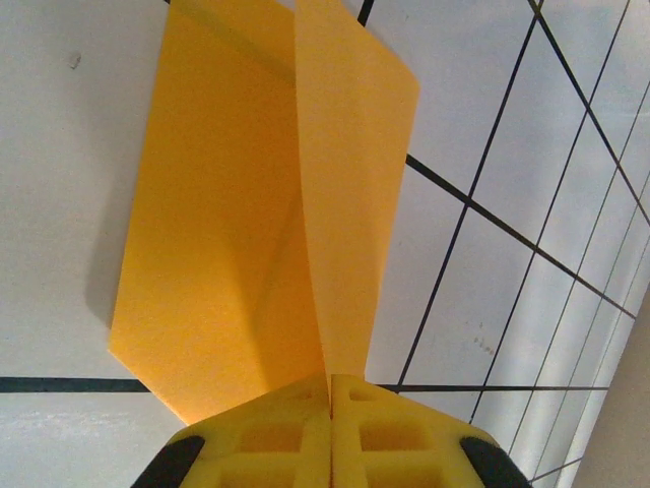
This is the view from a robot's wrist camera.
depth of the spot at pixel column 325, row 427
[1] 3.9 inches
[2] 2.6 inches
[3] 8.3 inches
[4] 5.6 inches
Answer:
[2]
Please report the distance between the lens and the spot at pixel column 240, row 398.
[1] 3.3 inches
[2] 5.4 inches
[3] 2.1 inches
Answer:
[2]
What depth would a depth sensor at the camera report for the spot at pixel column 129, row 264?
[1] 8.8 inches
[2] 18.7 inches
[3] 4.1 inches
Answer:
[3]
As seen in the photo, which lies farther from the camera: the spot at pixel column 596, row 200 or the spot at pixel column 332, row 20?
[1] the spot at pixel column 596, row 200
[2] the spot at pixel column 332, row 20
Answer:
[1]
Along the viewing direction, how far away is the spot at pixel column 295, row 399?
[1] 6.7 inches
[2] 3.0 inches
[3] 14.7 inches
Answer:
[2]
